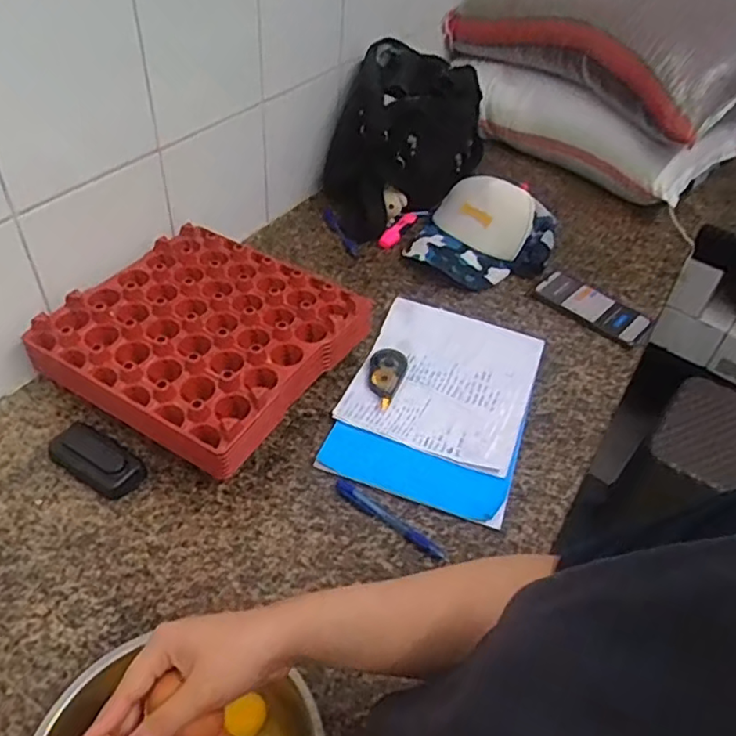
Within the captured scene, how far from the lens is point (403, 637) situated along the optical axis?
0.410 meters

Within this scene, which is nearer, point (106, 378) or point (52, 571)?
point (52, 571)

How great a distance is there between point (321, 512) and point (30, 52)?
68.3cm

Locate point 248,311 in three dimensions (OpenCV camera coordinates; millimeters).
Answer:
(-139, -66, 726)

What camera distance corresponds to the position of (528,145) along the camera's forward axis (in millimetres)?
1297

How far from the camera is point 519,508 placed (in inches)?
26.62

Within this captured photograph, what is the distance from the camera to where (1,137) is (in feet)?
3.004

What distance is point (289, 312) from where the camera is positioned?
29.71 inches

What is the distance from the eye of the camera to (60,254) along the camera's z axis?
112.0 cm

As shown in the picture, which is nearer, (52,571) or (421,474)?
(52,571)

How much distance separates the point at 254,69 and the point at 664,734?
896 mm

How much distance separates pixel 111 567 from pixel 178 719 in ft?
0.858

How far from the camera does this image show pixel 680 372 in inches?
72.19

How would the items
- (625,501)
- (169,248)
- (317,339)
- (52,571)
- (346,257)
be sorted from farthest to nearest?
(625,501) → (346,257) → (169,248) → (317,339) → (52,571)

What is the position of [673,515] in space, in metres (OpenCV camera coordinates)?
(0.626, 0.302, 1.273)

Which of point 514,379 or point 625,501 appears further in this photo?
point 625,501

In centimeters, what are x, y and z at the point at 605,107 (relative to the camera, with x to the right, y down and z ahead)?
(44.0, -48.2, 115.1)

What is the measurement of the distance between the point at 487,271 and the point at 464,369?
9.22 inches

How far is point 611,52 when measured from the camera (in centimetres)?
106.9

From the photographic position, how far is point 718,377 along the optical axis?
1.308 meters

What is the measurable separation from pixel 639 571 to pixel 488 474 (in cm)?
42.1

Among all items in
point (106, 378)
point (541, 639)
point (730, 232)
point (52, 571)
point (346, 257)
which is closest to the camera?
point (541, 639)

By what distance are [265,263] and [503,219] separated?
403 millimetres
